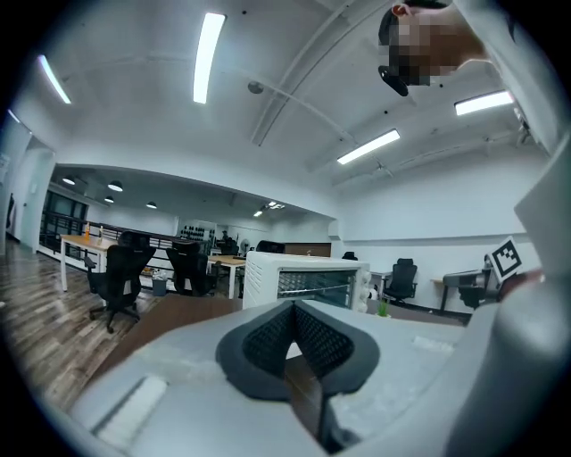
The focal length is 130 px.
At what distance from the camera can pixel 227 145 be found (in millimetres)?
2443

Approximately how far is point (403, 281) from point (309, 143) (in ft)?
11.68

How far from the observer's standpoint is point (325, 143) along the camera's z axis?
2653 millimetres

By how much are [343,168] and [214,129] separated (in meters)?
3.23

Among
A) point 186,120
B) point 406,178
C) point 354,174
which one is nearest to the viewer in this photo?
point 186,120

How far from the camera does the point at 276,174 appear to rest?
299.3 centimetres

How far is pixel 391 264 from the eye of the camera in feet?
8.42

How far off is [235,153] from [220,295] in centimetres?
295.1

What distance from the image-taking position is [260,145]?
9.083 feet

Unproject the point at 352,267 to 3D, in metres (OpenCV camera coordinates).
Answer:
(0.218, 0.124, 0.417)

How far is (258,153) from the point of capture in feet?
9.14

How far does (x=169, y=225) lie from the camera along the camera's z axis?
348.6 centimetres

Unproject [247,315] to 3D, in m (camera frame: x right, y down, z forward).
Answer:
(-0.027, 0.057, 0.079)

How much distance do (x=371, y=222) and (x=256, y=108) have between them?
11.629 feet

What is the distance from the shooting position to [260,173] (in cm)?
280.0

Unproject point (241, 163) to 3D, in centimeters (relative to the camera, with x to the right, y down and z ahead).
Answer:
(-98.2, -141.3, 259.7)

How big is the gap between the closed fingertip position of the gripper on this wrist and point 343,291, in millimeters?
461

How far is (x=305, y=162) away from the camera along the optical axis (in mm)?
3438

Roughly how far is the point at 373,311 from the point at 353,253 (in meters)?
3.18

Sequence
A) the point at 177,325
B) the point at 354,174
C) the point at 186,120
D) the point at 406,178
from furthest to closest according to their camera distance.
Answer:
the point at 354,174 > the point at 406,178 > the point at 186,120 > the point at 177,325

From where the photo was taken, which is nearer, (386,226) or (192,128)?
(192,128)

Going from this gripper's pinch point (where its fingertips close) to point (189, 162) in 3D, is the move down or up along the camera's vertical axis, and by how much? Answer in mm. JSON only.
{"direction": "up", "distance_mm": 1364}

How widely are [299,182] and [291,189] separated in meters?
0.33

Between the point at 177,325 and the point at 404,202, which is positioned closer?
the point at 177,325

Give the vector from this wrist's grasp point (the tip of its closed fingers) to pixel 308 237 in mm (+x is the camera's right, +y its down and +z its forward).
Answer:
(752, 226, 4835)

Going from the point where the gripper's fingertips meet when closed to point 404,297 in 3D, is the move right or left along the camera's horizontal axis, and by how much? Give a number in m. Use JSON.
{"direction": "right", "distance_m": 2.069}
